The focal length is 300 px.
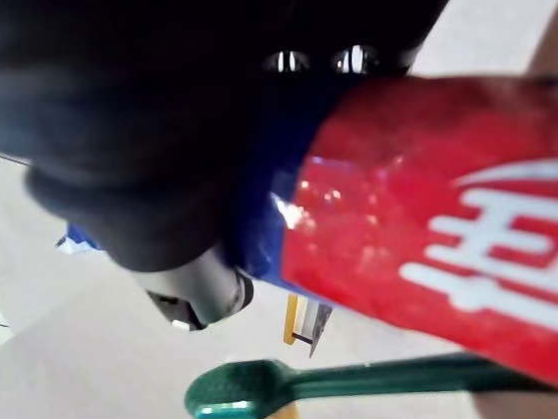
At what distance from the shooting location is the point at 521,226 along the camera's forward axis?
0.046 meters

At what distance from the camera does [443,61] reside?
322 millimetres

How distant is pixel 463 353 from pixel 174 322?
0.073m

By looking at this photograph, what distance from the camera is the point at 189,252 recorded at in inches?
2.67

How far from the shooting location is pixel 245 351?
2.393 feet

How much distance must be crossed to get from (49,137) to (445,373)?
90 millimetres

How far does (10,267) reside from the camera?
1.111 metres

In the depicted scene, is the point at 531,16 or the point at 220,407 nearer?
the point at 220,407

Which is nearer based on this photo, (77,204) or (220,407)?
(77,204)

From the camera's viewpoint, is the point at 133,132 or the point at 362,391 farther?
the point at 362,391

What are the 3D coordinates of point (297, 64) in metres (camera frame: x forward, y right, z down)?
(0.070, 0.004, -0.034)

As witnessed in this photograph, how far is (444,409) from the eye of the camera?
0.535 meters

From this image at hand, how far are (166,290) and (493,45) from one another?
37.5 cm

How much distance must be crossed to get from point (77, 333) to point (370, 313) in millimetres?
1302

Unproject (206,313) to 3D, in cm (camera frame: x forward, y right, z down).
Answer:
(8.4, -2.0, 2.9)

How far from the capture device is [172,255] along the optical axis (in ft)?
0.217

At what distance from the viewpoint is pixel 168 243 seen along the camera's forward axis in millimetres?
63

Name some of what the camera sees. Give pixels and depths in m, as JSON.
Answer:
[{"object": "green toothbrush", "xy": [358, 384], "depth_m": 0.074}]
